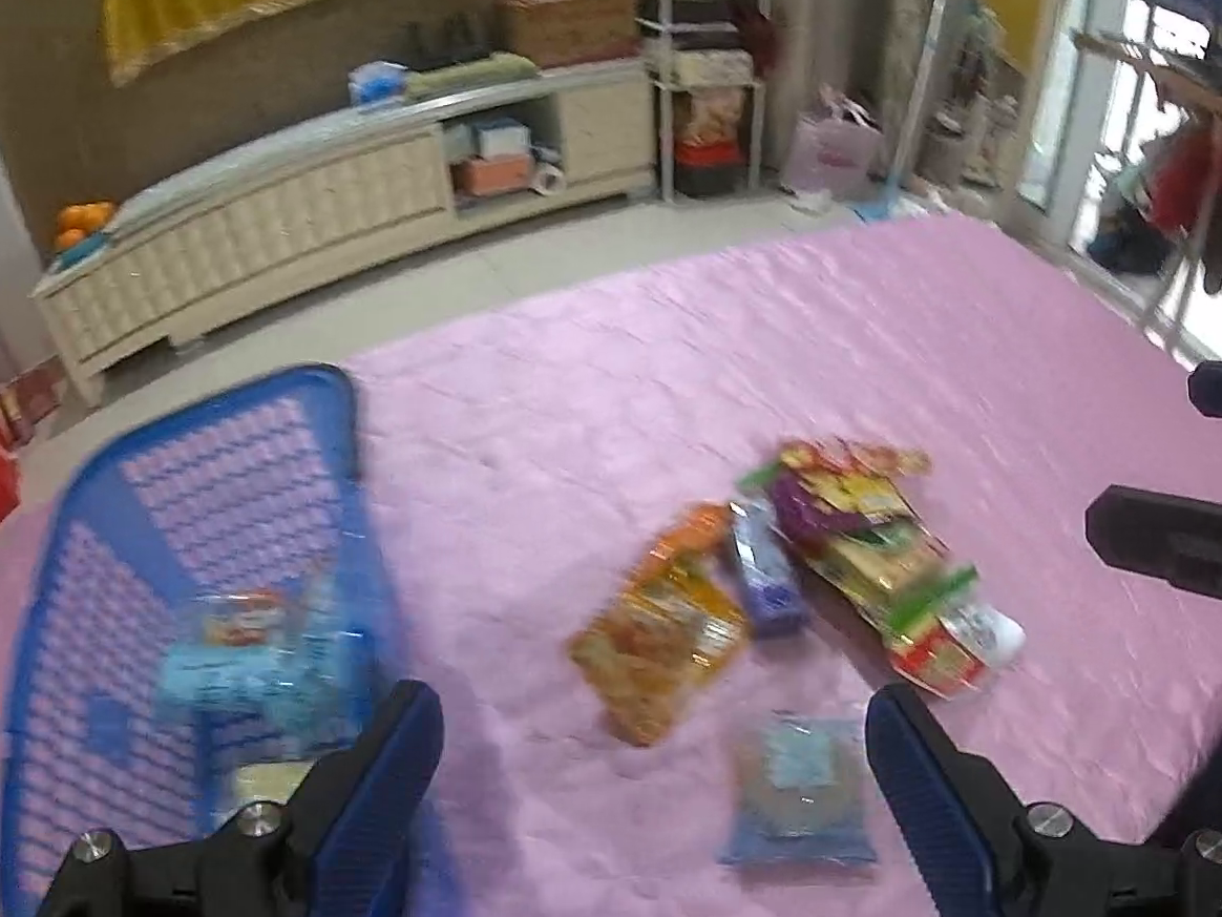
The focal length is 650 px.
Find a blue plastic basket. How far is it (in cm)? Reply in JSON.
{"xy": [114, 543], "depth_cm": 24.9}
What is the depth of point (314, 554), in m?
0.319
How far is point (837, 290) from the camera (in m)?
0.521
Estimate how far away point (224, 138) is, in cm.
121.8
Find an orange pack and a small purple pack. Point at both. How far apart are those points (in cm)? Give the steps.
Orange pack: at (657, 648), depth ≈ 28.7 cm
Small purple pack: at (765, 568), depth ≈ 31.2 cm
Offset across the image ≈ 6.3 cm
Depth offset = 31.2 - 28.7 = 2.5 cm
Distance = √(offset across the image² + depth offset²) = √(6.3² + 2.5²) = 6.8 cm
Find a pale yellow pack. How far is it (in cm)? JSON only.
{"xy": [268, 778], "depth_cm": 24.2}
